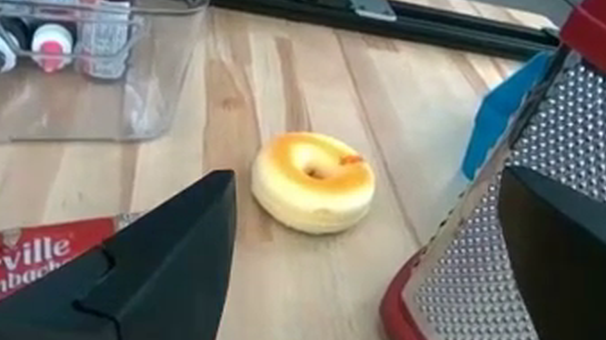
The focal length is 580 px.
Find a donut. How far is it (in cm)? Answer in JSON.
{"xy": [313, 178], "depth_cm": 37.9}
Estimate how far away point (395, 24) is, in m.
0.669
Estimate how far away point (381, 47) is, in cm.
64.9
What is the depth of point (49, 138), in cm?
37.8
